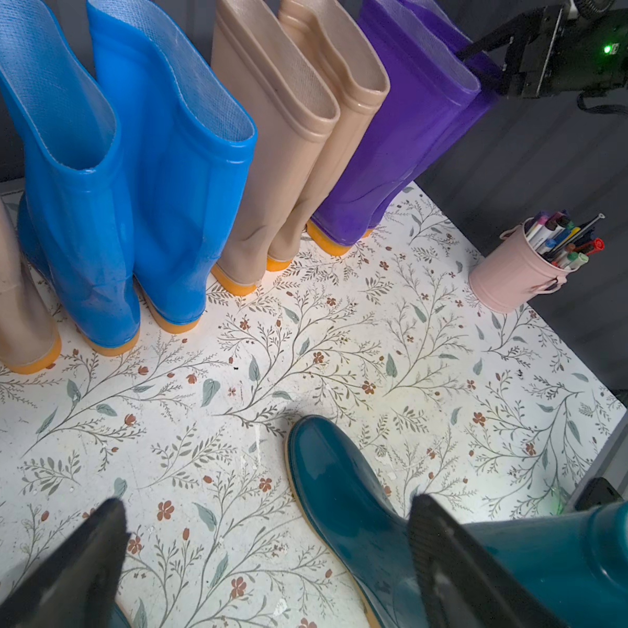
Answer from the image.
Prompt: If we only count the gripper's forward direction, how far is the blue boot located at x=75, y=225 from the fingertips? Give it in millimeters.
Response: 153 mm forward.

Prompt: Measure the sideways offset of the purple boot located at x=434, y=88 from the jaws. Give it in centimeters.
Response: Roughly 16.4 cm to the right for the purple boot located at x=434, y=88.

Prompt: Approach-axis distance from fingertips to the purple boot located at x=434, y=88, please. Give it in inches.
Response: Something like 13.1 in.

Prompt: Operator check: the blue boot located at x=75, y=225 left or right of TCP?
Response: Left, I think.

